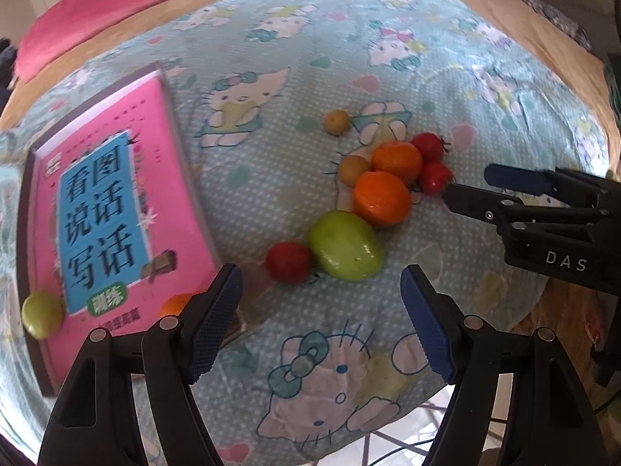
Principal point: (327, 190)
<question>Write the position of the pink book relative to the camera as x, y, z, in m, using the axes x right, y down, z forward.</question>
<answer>(-0.180, 0.030, 0.176)</answer>
